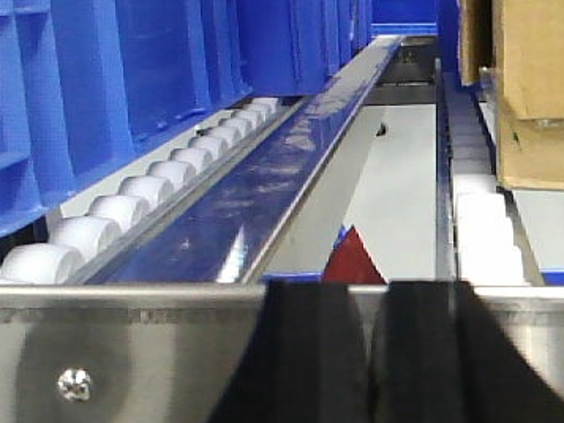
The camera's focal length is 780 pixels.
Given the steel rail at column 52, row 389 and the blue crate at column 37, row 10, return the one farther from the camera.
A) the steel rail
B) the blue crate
B
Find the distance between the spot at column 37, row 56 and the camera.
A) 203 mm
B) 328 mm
B
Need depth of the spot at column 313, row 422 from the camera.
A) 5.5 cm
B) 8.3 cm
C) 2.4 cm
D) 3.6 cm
B
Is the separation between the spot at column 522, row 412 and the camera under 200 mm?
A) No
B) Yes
B
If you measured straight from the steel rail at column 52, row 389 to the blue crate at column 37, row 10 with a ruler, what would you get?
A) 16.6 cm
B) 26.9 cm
A
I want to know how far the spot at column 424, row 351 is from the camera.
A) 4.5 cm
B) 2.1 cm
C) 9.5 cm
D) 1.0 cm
C
